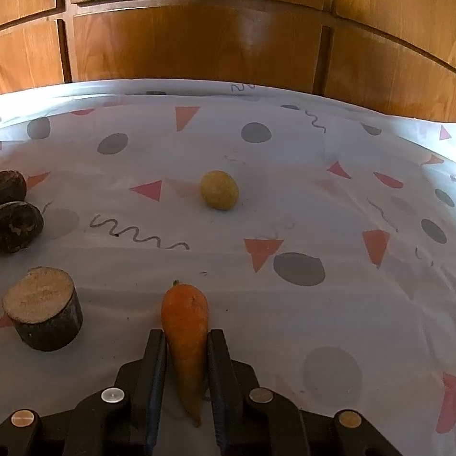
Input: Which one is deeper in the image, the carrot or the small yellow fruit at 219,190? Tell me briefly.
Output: The small yellow fruit, by depth.
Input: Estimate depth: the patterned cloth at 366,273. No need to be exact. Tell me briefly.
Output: Roughly 16 centimetres.
